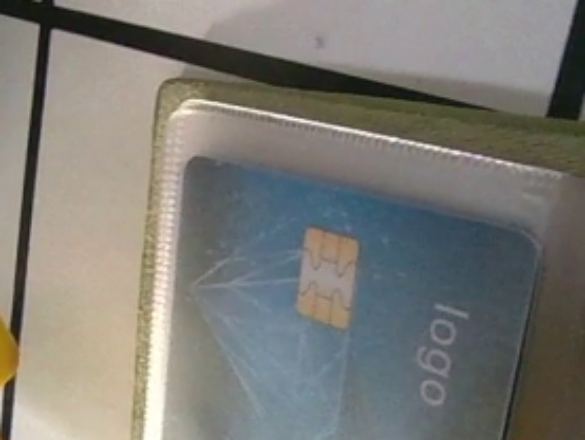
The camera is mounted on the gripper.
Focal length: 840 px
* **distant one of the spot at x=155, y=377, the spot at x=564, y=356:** the spot at x=155, y=377
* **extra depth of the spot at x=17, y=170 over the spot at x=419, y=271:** 7.2 cm
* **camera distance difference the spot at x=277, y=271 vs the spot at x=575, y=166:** 2.0 cm
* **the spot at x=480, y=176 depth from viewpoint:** 8.9 cm
